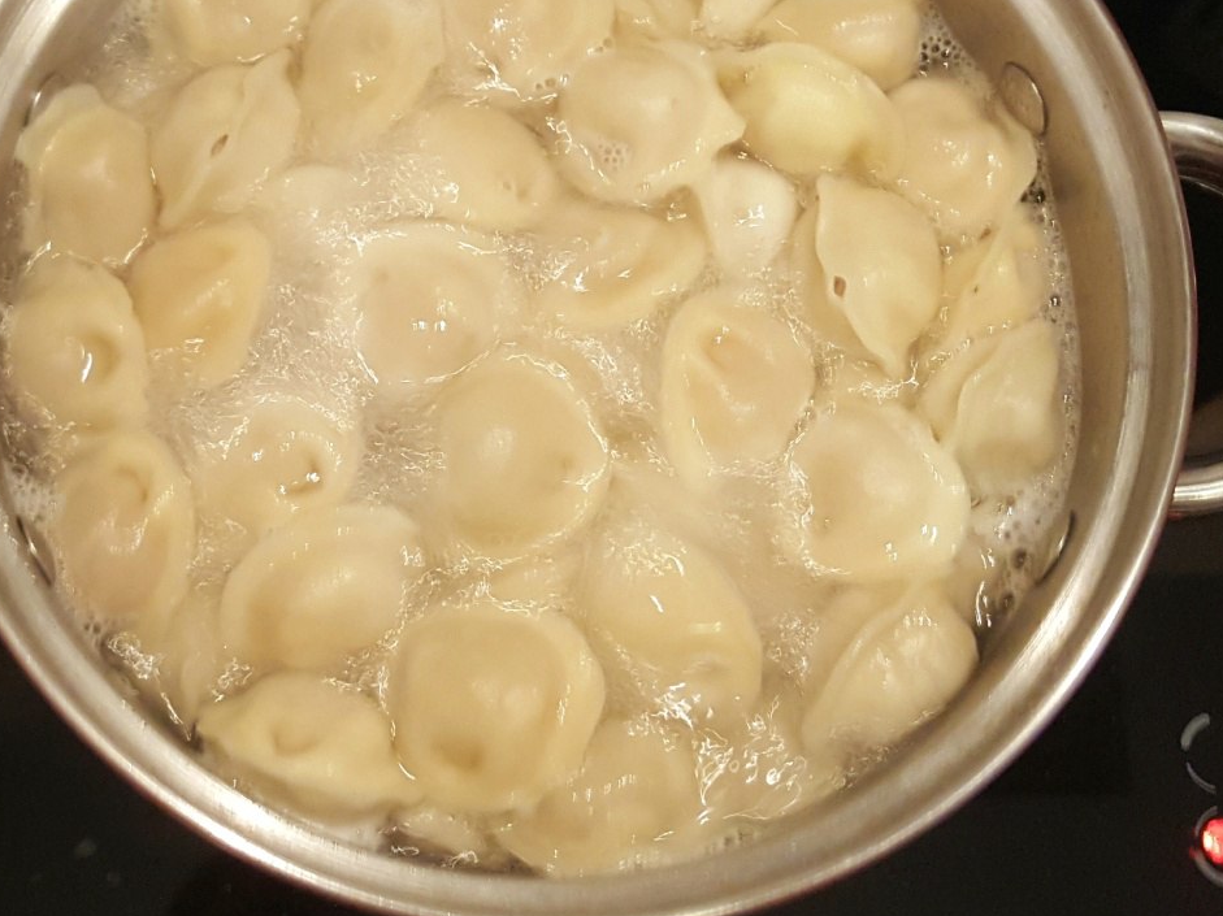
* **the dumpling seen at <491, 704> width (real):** 0.041 meters.
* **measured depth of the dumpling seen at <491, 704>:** 0.365 meters.
